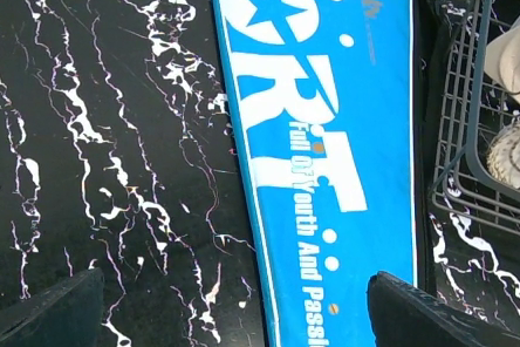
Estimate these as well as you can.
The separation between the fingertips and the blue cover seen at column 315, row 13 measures 41.8cm.
